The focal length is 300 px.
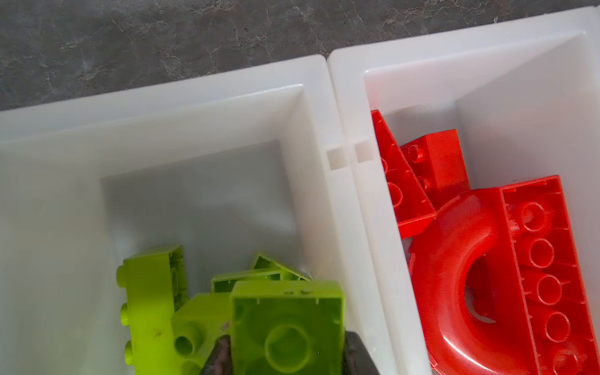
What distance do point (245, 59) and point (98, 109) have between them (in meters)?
0.106

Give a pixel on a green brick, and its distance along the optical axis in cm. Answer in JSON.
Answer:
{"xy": [286, 301], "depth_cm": 8.0}

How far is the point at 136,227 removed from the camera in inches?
6.28

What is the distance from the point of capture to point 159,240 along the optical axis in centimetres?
16.1

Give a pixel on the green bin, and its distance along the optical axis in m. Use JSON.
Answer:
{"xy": [140, 115], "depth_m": 0.093}

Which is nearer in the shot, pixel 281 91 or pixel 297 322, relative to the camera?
pixel 297 322

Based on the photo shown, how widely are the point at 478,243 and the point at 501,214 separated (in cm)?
1.6

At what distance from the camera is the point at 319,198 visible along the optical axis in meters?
0.118

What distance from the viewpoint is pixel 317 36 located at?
18.9 cm

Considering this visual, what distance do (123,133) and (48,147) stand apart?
0.074ft

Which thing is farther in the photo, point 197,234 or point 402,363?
point 197,234

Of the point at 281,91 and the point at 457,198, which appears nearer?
the point at 281,91

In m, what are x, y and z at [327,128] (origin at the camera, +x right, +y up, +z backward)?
(0.009, 0.019, -0.104)

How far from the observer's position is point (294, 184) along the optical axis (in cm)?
16.8

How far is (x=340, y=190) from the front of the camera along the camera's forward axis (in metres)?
0.103

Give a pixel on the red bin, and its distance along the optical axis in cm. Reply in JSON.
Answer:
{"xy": [465, 44], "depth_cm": 11.6}

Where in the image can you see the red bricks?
(465, 292)

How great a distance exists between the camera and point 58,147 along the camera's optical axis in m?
0.098

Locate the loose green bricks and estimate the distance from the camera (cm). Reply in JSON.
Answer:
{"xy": [150, 330], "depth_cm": 12.8}

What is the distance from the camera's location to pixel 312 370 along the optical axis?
3.14 inches

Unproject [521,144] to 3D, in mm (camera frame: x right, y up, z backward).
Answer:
(121, 22, -168)

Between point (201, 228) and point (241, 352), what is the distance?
9.6 centimetres
